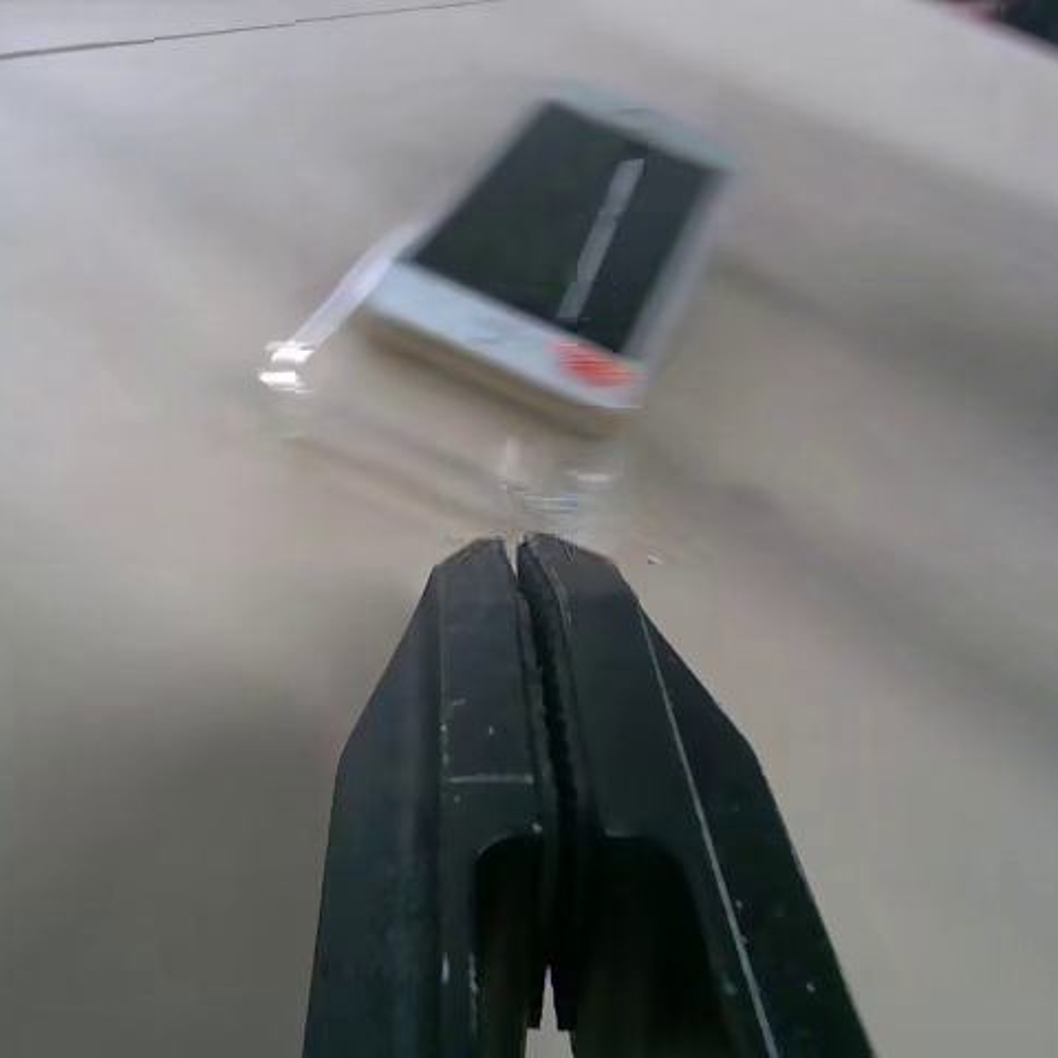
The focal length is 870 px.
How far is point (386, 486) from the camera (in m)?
0.13
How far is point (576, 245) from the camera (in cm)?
17.4
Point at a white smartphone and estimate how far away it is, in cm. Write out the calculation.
Pixel: (552, 281)
Edge pixels: (460, 196), (686, 297)
Size in the image = √((686 - 460)² + (297 - 196)²) = 248 px
Physical size ≈ 5.0 cm
Distance from the camera = focal length · physical size / size in the image = 870 · 5.0 / 248 = 17.5 cm
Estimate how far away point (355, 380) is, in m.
0.14
